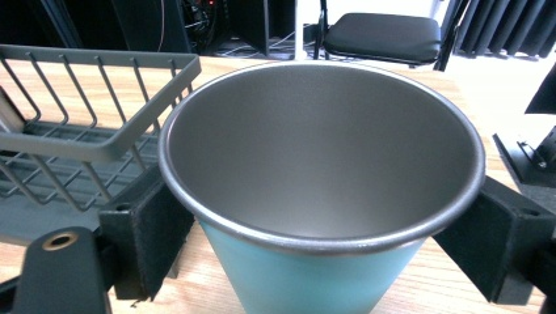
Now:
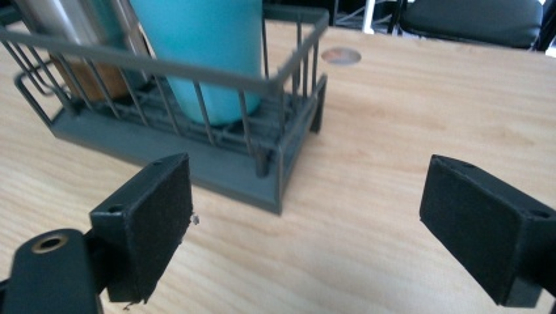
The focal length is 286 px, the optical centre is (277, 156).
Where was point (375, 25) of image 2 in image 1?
[307, 47]
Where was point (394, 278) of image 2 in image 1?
out of view
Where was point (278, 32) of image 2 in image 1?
hidden
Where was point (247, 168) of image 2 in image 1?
hidden
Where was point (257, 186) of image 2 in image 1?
hidden
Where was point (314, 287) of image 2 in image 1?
out of view
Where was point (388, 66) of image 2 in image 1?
hidden
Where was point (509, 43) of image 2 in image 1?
[417, 58]
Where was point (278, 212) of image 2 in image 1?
[172, 274]
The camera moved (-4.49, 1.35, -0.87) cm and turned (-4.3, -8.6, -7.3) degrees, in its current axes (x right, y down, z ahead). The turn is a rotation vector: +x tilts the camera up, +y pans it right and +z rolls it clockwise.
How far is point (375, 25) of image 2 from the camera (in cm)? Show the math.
Same point in image 1: (307, 47)
Lens distortion: small
Without the rotation = (307, 47) rotated by (4.3, 8.6, 7.3) degrees = (369, 26)
Shift in x = 369 - 375 = -6 px, too small to triangulate
Depth by eye ≈ 181.4 cm
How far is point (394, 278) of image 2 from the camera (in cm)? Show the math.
Same point in image 1: out of view, so can't triangulate
Depth by eye ≈ 16.2 cm
